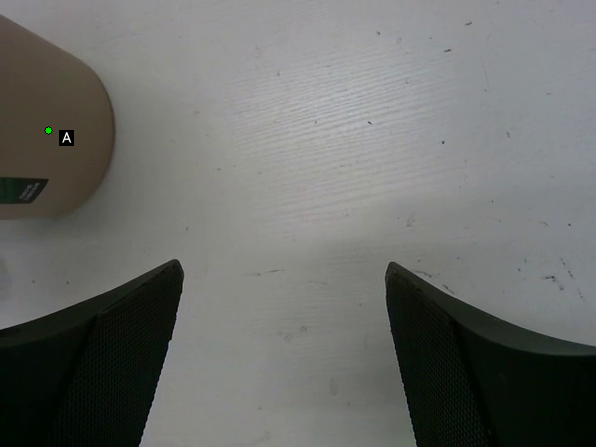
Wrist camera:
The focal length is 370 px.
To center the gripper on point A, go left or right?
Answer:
left
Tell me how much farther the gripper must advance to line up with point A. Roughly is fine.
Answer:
about 13 centimetres
